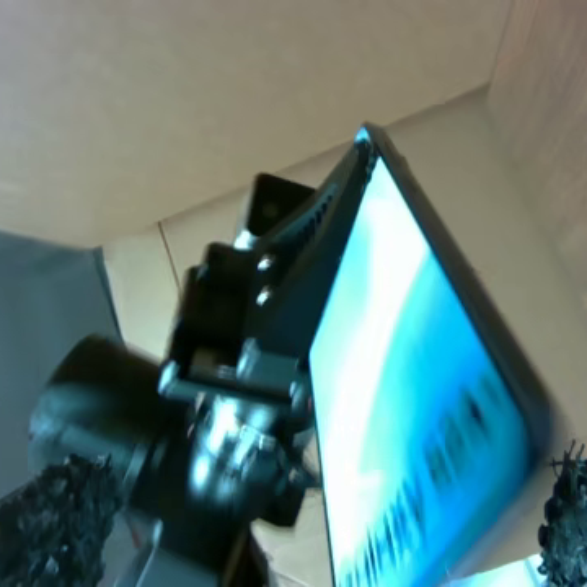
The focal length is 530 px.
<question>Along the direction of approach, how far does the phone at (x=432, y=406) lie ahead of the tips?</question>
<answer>0.3 in</answer>
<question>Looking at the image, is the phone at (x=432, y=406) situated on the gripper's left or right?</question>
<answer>right</answer>
